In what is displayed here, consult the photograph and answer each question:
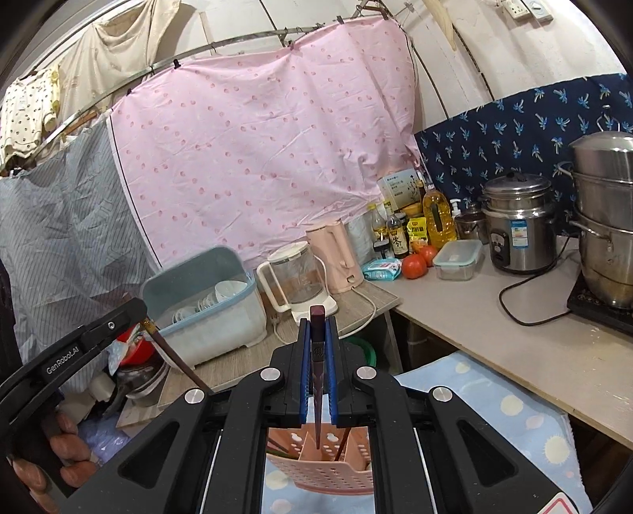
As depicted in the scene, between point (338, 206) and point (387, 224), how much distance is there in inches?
8.76

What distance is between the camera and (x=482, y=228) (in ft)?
2.51

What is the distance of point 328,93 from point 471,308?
3.297ft

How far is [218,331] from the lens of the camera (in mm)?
656

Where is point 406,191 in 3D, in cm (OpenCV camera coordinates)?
(41.8, -35.7, 108.1)

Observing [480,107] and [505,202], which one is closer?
[505,202]

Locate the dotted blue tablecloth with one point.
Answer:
[514,415]

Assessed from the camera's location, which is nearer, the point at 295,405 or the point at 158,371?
the point at 295,405

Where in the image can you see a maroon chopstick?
(317,395)

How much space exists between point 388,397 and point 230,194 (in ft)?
2.97

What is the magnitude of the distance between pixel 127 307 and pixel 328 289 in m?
0.73

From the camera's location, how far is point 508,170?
2.150 feet

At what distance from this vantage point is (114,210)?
69.5 cm

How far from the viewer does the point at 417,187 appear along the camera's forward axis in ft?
3.55

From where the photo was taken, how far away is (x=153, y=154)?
707mm

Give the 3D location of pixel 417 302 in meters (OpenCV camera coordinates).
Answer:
(0.291, 0.106, 0.672)

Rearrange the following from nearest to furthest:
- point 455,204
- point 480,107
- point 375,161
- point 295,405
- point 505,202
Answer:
point 295,405
point 505,202
point 480,107
point 455,204
point 375,161

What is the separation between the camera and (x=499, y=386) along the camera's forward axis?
0.33m

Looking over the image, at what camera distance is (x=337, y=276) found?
83.6 cm
